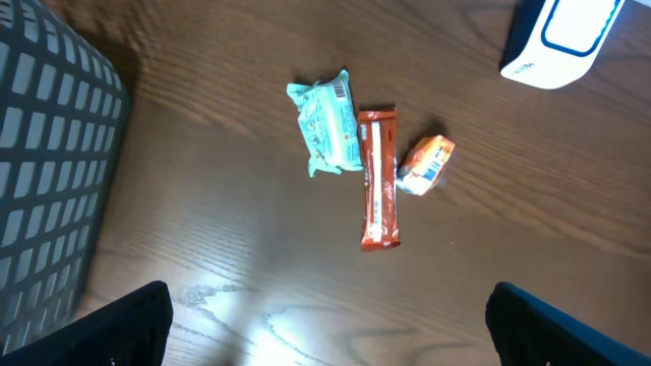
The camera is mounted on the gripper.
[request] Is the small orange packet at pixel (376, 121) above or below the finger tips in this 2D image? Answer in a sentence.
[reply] The small orange packet at pixel (376, 121) appears above the finger tips in the 2D image.
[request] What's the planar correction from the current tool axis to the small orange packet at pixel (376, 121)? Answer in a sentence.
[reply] The alignment correction needed for the small orange packet at pixel (376, 121) in the tool frame is 61 millimetres right and 40 millimetres down.
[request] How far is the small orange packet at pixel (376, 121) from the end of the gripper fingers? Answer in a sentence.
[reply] From the fingertips, the distance to the small orange packet at pixel (376, 121) comes to 341 millimetres.
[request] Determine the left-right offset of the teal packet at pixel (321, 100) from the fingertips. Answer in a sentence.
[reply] The TCP must translate sideways to align with the teal packet at pixel (321, 100), by 7 millimetres left.
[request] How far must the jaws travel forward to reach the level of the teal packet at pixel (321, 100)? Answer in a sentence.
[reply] Ignoring sideways offset, the teal packet at pixel (321, 100) is ahead of the fingertips along the gripper's axis by 318 millimetres.
